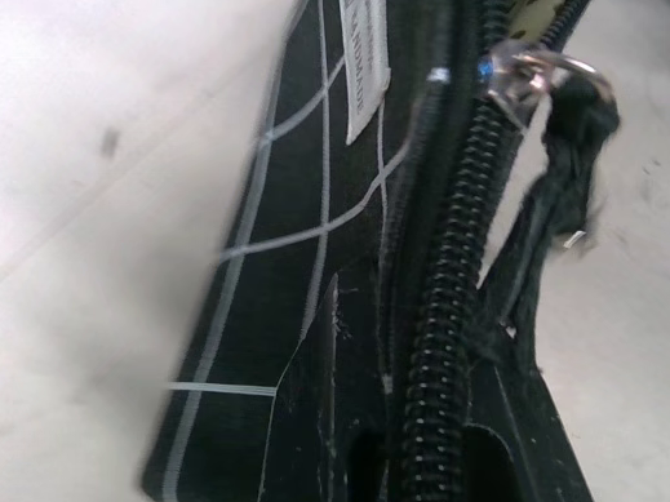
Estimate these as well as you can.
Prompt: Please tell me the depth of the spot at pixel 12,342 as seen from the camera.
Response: About 0.157 m from the camera.

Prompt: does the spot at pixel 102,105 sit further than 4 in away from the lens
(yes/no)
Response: Yes.

